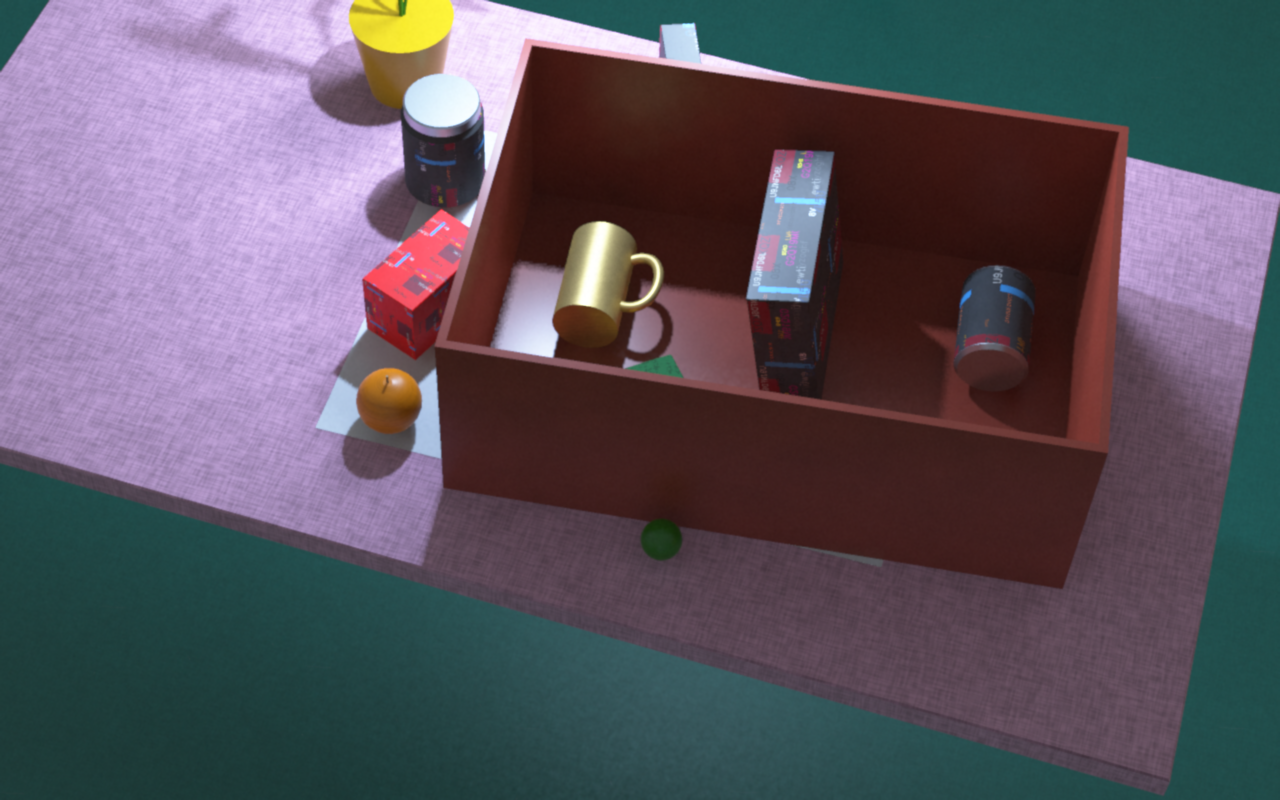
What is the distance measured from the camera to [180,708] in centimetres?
308.4

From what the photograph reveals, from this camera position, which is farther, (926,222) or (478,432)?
(926,222)

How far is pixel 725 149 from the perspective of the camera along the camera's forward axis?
2.359 metres

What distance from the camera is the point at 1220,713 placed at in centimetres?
313.3

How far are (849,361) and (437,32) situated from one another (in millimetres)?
570

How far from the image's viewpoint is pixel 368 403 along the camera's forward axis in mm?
2228

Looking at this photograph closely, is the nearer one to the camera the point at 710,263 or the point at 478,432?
the point at 478,432

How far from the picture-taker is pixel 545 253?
241.1 cm

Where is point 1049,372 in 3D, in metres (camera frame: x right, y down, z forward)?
(0.415, -0.028, 2.338)

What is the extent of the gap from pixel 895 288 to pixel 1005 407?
182 mm

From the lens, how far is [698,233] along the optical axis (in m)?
2.435

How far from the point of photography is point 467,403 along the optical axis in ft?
6.937

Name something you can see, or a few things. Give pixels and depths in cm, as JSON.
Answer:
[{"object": "ball", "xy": [661, 539], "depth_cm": 215.9}, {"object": "mug", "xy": [600, 285], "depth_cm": 230.2}]

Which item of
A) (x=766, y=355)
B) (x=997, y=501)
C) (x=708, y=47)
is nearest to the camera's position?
(x=997, y=501)

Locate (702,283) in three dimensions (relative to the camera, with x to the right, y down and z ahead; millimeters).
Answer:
(65, -121, 2394)

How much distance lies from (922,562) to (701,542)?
0.691 ft

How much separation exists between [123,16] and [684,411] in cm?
93.8

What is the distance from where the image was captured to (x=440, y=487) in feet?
7.320
